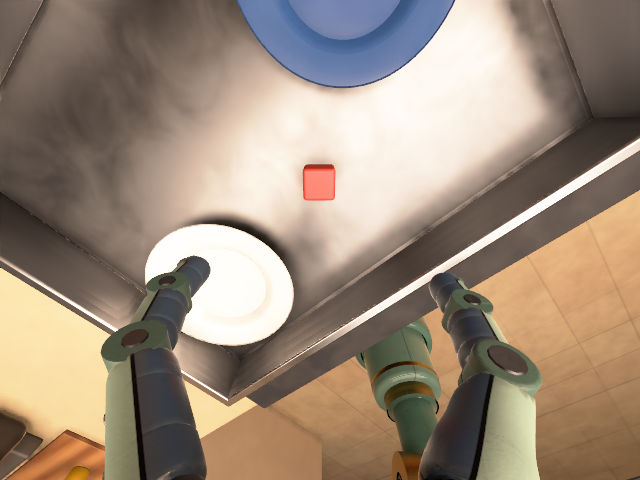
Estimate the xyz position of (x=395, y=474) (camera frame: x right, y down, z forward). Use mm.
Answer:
(146, 453, 479)

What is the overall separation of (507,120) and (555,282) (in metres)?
1.691

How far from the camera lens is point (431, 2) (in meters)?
0.170

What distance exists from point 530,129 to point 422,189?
101 mm

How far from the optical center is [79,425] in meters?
0.427

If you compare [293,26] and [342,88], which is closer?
[293,26]

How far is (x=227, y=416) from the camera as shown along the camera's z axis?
16.30 inches

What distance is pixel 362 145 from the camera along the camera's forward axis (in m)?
0.224

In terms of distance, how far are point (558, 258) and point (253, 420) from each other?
2.111m

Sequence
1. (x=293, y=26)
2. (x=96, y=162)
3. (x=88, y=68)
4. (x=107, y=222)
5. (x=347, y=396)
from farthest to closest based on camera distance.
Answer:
(x=347, y=396) > (x=107, y=222) > (x=96, y=162) > (x=88, y=68) > (x=293, y=26)

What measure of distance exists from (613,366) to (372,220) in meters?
2.557

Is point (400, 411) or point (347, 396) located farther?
point (347, 396)

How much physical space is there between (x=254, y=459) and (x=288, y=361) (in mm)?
1824

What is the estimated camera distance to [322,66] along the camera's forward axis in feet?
0.609

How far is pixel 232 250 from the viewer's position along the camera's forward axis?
263mm

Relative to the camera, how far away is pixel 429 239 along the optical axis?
9.72 inches

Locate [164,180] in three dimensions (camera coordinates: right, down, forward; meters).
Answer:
(-0.150, -0.057, 0.239)

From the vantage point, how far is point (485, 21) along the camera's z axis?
0.613 ft

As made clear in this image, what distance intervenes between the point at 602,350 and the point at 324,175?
244.1 centimetres

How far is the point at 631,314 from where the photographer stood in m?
1.487

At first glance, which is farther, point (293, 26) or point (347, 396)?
point (347, 396)

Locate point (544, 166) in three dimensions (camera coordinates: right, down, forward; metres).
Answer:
(0.191, -0.063, 0.211)

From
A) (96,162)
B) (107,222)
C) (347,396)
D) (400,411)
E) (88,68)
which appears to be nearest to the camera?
(88,68)
